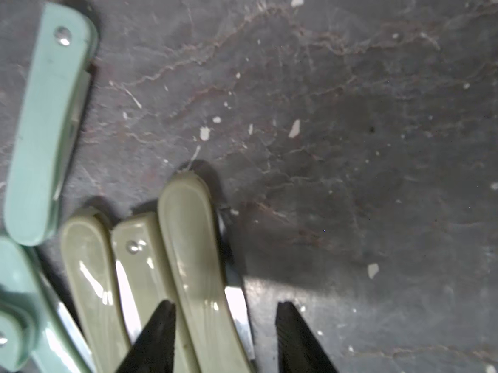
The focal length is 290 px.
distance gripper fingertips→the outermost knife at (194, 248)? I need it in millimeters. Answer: ~28 millimetres.
